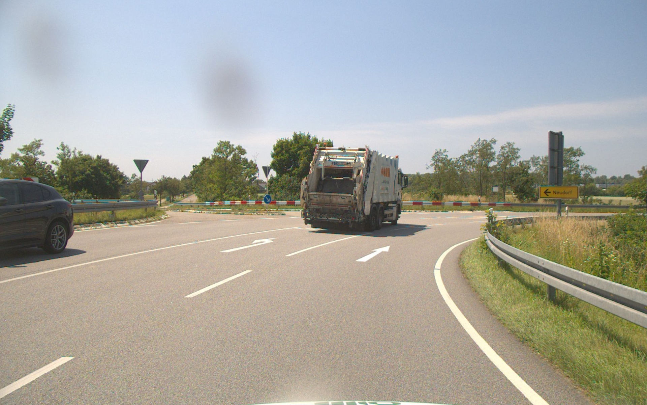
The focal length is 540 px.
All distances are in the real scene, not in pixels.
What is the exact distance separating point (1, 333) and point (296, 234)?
15.4 meters

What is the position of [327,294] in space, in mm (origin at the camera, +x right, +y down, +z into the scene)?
(-27, 1447, 8729)

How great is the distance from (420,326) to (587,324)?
190cm

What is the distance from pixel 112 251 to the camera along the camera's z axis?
13.7m

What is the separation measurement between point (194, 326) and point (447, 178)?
56.1 metres

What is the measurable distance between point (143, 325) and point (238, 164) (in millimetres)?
70715

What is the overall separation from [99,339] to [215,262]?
6.53m

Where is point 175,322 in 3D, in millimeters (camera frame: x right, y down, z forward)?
(-1850, 1415, 6556)

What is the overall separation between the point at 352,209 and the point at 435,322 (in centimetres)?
1530

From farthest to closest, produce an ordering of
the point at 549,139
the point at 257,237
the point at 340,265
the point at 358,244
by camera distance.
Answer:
the point at 549,139
the point at 257,237
the point at 358,244
the point at 340,265

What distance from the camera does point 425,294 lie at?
893 centimetres

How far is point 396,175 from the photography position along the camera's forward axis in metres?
28.5

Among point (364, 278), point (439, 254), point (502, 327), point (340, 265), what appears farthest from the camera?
point (439, 254)

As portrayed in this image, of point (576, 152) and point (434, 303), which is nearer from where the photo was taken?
point (434, 303)

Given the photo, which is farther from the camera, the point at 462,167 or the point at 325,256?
the point at 462,167

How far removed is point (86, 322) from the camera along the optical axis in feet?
21.0

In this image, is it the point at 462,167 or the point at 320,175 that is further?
the point at 462,167

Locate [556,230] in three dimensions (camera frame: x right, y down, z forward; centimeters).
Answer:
(715, 92, 1706)

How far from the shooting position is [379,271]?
37.8 feet

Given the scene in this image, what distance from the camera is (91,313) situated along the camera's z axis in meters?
6.89

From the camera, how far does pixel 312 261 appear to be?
12.9 m

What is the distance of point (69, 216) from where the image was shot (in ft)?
42.8

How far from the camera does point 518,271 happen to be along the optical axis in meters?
10.8
